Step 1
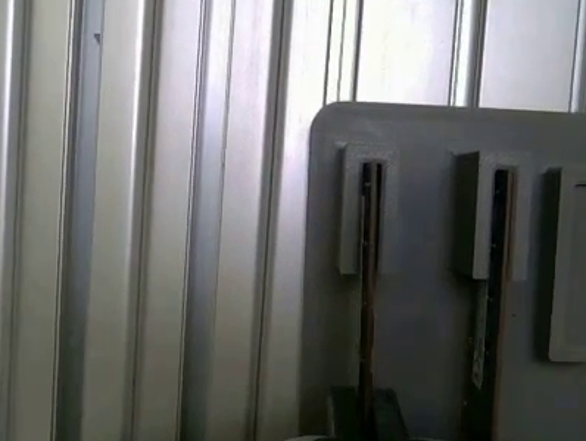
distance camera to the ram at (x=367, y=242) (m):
0.16
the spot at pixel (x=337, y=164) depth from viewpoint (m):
0.17
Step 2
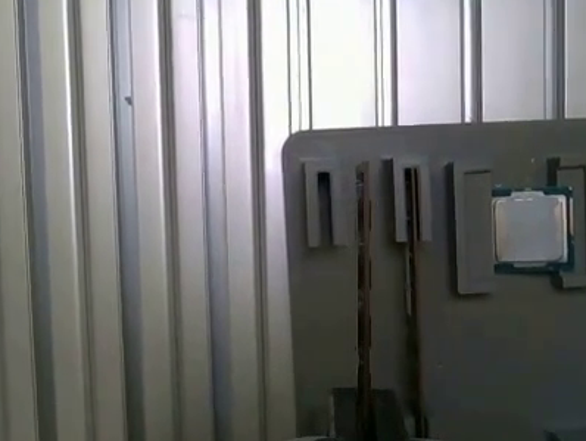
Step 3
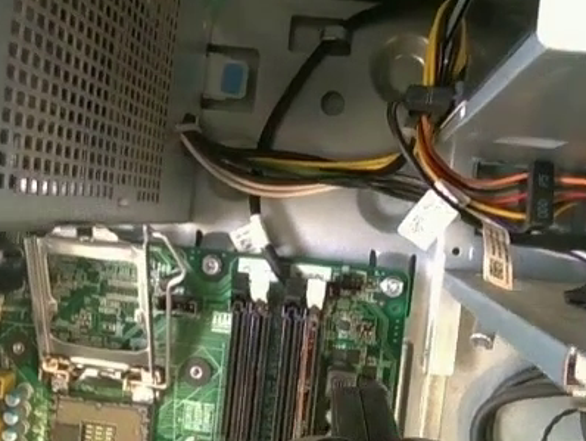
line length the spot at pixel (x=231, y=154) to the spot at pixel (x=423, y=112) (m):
0.08
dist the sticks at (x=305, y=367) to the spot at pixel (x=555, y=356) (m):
0.14
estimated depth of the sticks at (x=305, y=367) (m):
0.22
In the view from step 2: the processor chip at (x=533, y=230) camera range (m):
0.25
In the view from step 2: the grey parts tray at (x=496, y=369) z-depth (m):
0.26
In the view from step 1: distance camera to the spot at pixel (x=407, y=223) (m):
0.17
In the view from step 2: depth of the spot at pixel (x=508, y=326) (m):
0.26
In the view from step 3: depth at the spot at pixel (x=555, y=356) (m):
0.09
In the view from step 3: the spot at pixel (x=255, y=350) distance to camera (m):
0.23
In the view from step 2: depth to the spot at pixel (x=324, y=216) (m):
0.25
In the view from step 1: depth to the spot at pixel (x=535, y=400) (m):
0.18
